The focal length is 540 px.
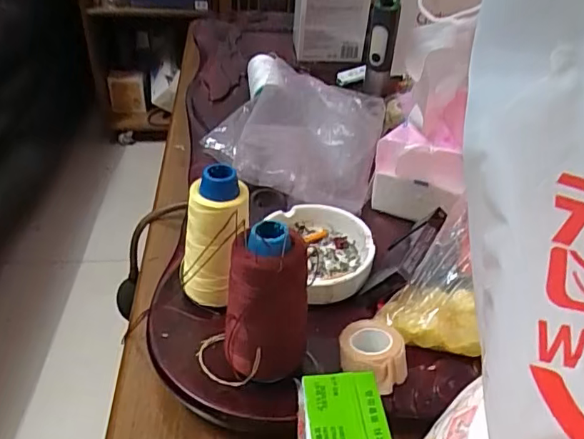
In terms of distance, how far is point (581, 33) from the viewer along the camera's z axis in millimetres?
196

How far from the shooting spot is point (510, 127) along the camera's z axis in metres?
0.187

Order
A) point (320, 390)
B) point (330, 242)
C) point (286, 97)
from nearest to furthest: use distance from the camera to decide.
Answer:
point (320, 390) < point (330, 242) < point (286, 97)

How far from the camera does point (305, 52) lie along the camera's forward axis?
2.262ft

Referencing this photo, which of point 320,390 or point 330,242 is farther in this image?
point 330,242

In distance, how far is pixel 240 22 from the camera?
0.773m

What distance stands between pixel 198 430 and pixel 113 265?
92.1cm

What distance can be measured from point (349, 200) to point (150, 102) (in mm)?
1128

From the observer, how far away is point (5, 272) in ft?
4.179

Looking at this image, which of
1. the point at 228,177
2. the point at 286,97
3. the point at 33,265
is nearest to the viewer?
the point at 228,177

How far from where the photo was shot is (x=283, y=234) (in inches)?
12.65

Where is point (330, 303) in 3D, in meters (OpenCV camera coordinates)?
(0.031, 0.067, 0.434)

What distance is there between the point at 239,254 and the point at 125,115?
4.275 feet

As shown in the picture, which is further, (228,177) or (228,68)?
(228,68)

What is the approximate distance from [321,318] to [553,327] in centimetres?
26.1

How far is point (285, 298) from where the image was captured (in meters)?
0.323

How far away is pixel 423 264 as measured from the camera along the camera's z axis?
0.407m

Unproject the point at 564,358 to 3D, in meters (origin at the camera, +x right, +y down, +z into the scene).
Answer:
(0.092, 0.047, 0.183)

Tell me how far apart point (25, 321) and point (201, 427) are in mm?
1001

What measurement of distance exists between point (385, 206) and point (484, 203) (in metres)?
0.334

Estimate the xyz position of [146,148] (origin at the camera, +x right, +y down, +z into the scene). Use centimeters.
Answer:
(-41.6, -20.2, 154.0)

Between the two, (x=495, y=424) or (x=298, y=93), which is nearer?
(x=495, y=424)

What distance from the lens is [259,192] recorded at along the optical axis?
551 millimetres
